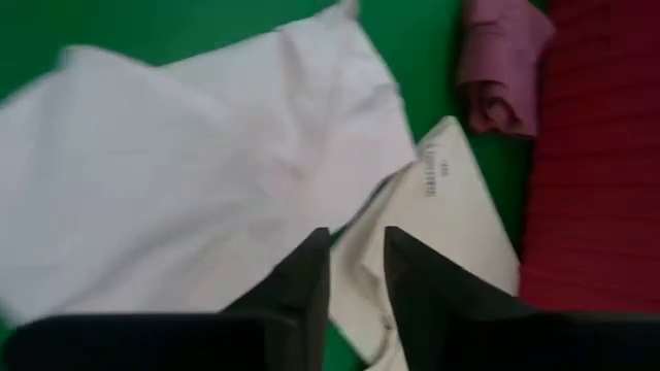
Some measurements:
**Question:** depth from camera for the point at (401, 29)
A) 36 cm
B) 17 cm
C) 25 cm
D) 53 cm
**Answer:** C) 25 cm

**Question:** Say the depth of the point at (22, 212).
A) 11 cm
B) 23 cm
**Answer:** A) 11 cm

**Question:** how far behind the point at (64, 201), depth-wise, is the point at (429, 52)?
A) 7 cm
B) 16 cm
**Answer:** B) 16 cm

**Question:** distance camera the point at (301, 258)
A) 28 cm
B) 54 cm
C) 8 cm
D) 15 cm
**Answer:** C) 8 cm

**Question:** Which sits in front relative to the camera, the point at (514, 194) or the point at (332, 341)?
A) the point at (332, 341)
B) the point at (514, 194)
**Answer:** A) the point at (332, 341)

**Question:** Please determine how far apart the point at (332, 341) and the point at (301, 258) are.
A) 16 cm
B) 9 cm
C) 5 cm
D) 30 cm
**Answer:** A) 16 cm

